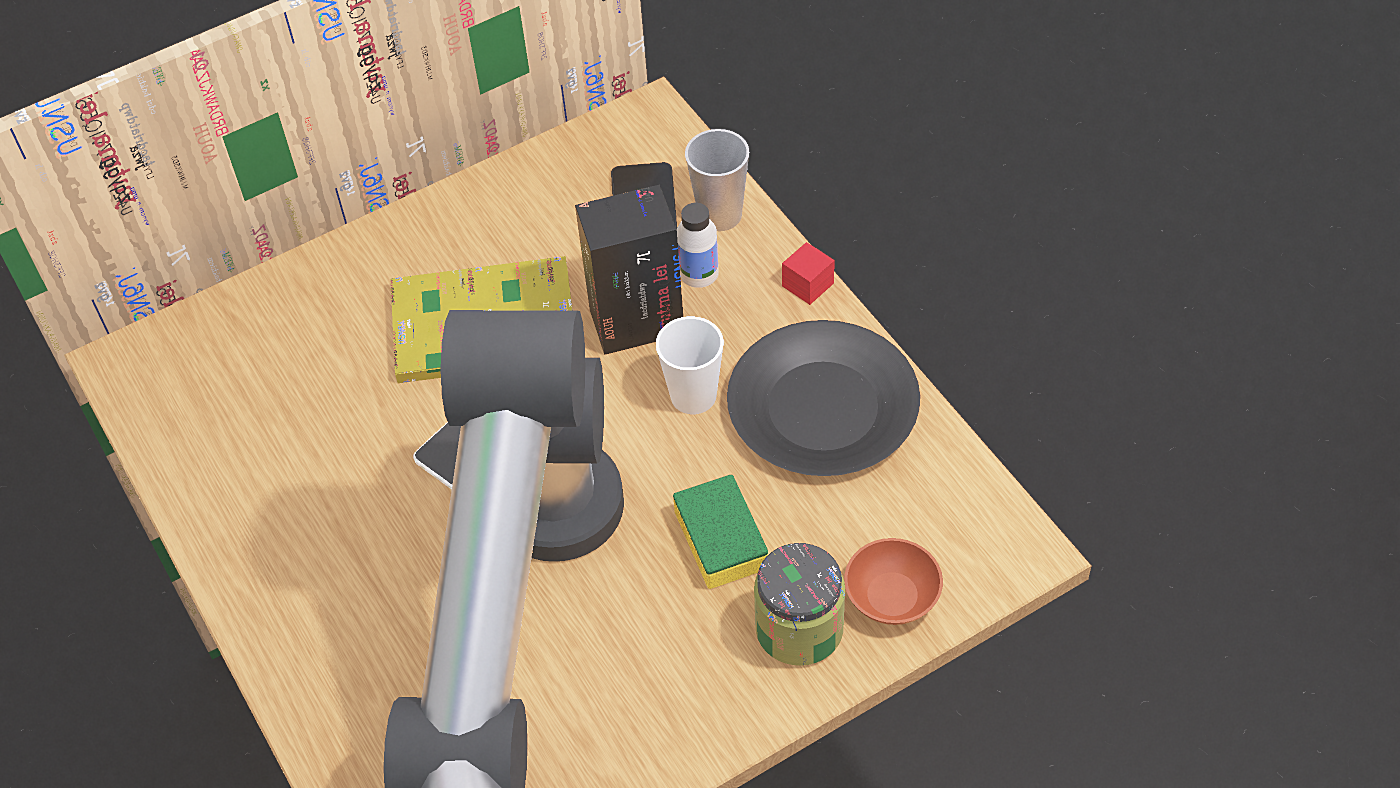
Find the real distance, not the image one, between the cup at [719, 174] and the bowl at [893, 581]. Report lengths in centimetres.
approximately 49 centimeters
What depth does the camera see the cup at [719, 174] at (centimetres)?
approximately 206 centimeters
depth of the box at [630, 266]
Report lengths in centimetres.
approximately 195 centimeters
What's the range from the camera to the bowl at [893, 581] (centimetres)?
approximately 186 centimeters
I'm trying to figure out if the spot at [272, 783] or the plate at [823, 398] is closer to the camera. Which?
the plate at [823, 398]
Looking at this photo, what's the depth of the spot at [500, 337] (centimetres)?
approximately 160 centimeters
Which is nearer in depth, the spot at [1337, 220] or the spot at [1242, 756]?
the spot at [1242, 756]
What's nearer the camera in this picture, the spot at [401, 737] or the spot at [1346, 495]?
the spot at [401, 737]
